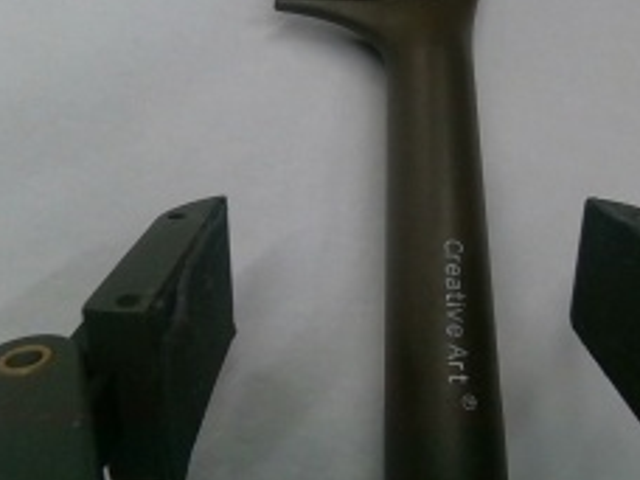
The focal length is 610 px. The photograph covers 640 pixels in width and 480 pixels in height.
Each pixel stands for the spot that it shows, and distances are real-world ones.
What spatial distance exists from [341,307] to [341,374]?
13 millimetres

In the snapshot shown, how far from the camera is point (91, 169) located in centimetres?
12.6

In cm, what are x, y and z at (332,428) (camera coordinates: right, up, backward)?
(0.2, -3.4, -11.0)

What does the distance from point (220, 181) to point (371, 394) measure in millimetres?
53

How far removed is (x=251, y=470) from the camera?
0.347 feet

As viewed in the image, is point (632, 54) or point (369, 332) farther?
point (632, 54)

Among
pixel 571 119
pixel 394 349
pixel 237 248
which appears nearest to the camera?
pixel 394 349

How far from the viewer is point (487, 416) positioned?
92 mm

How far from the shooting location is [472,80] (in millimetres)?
131

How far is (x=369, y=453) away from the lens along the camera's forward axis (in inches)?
4.28

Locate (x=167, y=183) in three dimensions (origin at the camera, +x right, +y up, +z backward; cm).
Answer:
(-3.1, 1.2, -12.6)

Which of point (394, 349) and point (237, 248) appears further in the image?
point (237, 248)

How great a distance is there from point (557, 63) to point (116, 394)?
0.434 ft

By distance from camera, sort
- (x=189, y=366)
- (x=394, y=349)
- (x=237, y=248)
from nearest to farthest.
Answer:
(x=189, y=366), (x=394, y=349), (x=237, y=248)

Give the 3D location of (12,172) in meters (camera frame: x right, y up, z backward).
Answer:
(-0.061, 0.014, -0.124)

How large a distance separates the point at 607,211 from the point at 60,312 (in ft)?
0.31

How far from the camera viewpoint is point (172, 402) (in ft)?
0.23

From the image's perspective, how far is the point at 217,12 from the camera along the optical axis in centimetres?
14.6

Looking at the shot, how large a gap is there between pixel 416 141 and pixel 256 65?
4.5 centimetres

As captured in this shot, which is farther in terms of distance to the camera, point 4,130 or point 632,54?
point 632,54

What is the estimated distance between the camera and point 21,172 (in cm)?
12.4

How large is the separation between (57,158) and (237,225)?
3.9 centimetres

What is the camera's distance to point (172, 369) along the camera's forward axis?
0.07m
